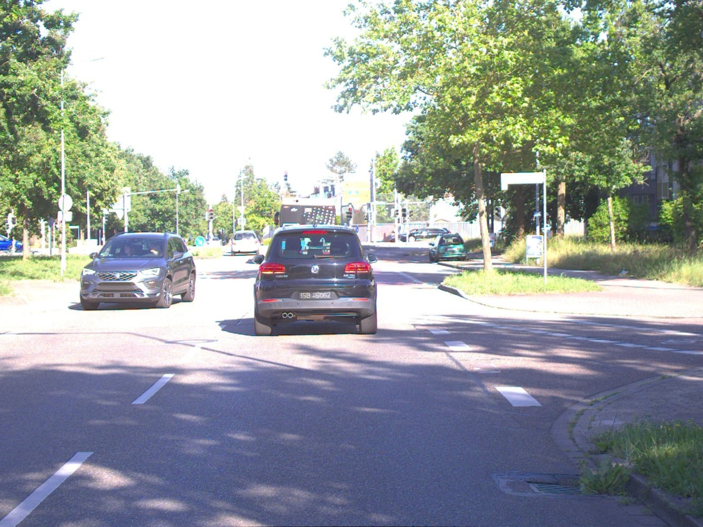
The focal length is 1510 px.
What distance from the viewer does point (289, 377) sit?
53.1 feet

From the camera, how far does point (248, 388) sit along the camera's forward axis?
1515cm

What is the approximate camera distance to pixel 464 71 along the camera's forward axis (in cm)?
4446

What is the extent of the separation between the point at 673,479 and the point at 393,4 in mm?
34808

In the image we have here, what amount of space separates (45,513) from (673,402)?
7.26m

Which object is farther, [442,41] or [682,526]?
[442,41]

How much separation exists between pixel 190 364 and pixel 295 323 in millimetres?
4153

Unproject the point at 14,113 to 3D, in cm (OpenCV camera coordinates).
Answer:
(-1148, -507, 5127)

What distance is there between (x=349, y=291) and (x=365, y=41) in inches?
796

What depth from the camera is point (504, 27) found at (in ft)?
139

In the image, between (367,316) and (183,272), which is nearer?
(367,316)

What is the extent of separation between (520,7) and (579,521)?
33.1m

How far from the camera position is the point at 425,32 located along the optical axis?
1680 inches

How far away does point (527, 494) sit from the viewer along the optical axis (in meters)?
9.25

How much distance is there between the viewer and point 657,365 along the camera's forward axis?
17220 mm

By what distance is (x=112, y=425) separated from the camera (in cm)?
1228

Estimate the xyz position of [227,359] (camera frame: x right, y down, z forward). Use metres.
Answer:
(-1.55, 1.18, 18.80)

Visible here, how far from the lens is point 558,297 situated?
34.3 meters

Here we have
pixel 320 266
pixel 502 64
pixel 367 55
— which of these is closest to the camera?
pixel 320 266

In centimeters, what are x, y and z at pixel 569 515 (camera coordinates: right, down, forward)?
(124, 142, 856)

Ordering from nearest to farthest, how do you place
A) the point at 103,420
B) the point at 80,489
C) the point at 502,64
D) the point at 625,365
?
the point at 80,489
the point at 103,420
the point at 625,365
the point at 502,64

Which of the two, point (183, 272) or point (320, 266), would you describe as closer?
point (320, 266)

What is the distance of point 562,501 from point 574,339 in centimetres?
1245
